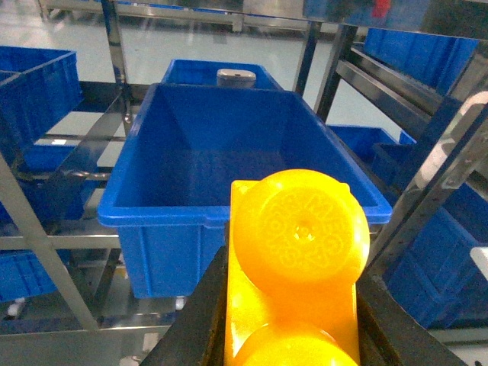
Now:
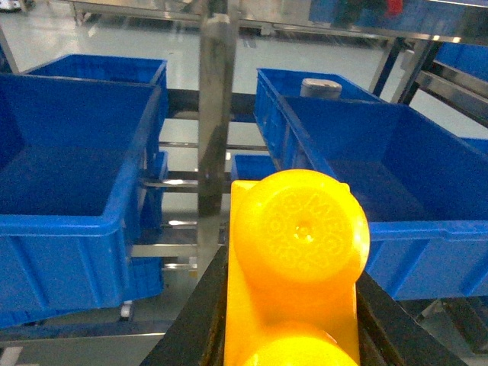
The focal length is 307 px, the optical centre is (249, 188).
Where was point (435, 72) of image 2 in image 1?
[353, 62]
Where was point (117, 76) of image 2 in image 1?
[26, 67]
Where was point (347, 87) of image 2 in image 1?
[261, 77]
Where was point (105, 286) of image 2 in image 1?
out of view
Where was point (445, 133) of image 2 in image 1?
[314, 119]
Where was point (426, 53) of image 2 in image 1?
[342, 43]
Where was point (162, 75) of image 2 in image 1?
[62, 66]
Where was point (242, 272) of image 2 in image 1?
moved
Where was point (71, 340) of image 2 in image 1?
out of view
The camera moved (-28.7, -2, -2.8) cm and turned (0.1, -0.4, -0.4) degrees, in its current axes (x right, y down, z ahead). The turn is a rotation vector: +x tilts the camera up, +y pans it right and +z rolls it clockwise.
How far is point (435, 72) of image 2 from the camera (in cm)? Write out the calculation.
Match in image 1: (353, 62)
Lens distortion: small
Without the rotation = (353, 62) rotated by (-0.1, 0.4, 0.4) degrees = (356, 63)
Disparity in x = 356 − 435 = -79 px
Pixels from centre = 356 − 249 = 107 px
Depth = (focal length × move right − pixels from centre × move ahead) / disparity = (307 × (-28.7) − 107 × (-2.8)) / (-79) = (-8810.9 − (-299.6)) / (-79) = -8511.3 / (-79) = 107.7 cm
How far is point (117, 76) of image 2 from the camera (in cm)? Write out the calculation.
Match in image 1: (26, 67)
Lens distortion: small
Without the rotation = (26, 67) rotated by (-0.1, 0.4, 0.4) degrees = (30, 67)
Disparity in x = 30 − 117 = -87 px
Pixels from centre = 30 − 249 = -219 px
Depth = (focal length × move right − pixels from centre × move ahead) / disparity = (307 × (-28.7) − (-219) × (-2.8)) / (-87) = (-8810.9 − 613.2) / (-87) = -9424.1 / (-87) = 108.3 cm
